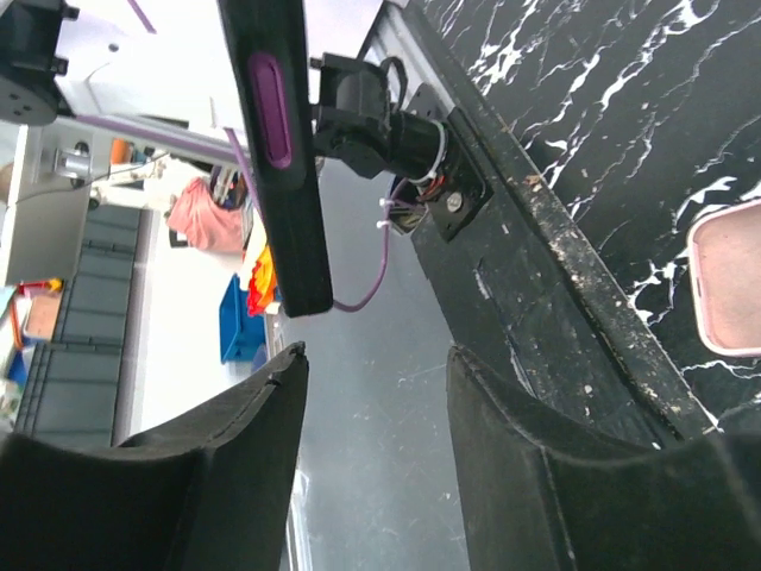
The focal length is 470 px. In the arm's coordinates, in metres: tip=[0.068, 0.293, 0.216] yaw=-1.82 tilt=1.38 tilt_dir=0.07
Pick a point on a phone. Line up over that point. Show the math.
Phone: pixel (283, 155)
Going straight down, the gripper lands at: (698, 393)
Offset right in the picture ≈ 0.057 m, ignoring height (the point only appears left of the landing spot because of the viewpoint)
Offset up in the picture ≈ 0.020 m
Picture right, in the arm's axes = (cos(yaw), sin(yaw)) = (cos(-1.82), sin(-1.82)) = (-0.247, -0.969)
Picture up, in the arm's axes = (-sin(yaw), cos(yaw)) = (0.969, -0.247)
Move = offset right * picture right + offset up * picture up = 0.057 * (-0.247, -0.969) + 0.020 * (0.969, -0.247) = (0.005, -0.060) m
New position = tip + move = (0.068, 0.293) + (0.005, -0.060) = (0.073, 0.233) m
Distance to move = sqrt(0.005^2 + (-0.060)^2) = 0.060 m
Already lined up (within 0.02 m)? 0.060 >= 0.02, so no
